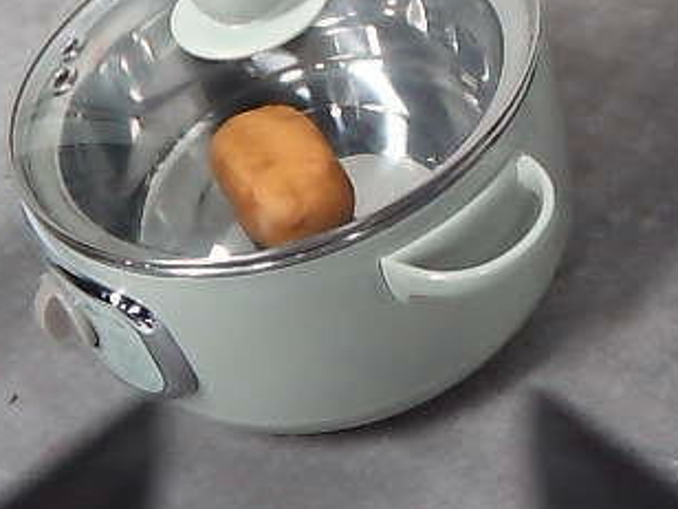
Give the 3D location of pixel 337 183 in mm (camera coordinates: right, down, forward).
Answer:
(0, -32, 450)

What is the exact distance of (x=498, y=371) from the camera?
18.41 inches

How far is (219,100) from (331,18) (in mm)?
73

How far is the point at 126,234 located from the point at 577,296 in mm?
220

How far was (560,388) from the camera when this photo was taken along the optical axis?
0.454m

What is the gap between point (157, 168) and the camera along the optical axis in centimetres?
50.6

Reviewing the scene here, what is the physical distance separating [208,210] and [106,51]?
0.095m

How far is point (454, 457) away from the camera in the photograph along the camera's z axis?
0.445 metres

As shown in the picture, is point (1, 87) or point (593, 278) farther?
point (1, 87)

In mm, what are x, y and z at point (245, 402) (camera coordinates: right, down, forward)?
(-39, 61, 419)

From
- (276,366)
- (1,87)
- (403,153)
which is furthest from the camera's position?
(1,87)

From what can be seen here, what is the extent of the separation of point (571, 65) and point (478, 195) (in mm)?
244

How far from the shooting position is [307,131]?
462mm

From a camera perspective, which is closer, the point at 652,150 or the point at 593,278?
the point at 593,278

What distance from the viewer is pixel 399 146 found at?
0.526 metres

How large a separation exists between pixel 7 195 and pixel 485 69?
343 mm

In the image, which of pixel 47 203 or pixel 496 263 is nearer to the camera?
pixel 496 263

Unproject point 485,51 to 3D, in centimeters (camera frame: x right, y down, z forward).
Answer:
(6.6, -9.1, 44.1)

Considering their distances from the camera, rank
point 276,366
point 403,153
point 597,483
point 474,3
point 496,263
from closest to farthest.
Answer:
point 597,483 < point 496,263 < point 276,366 < point 474,3 < point 403,153

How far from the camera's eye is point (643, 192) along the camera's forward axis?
1.682ft

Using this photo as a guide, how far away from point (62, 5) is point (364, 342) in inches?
19.46

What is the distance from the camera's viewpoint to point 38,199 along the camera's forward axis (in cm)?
41.9

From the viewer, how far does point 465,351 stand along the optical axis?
1.374 feet
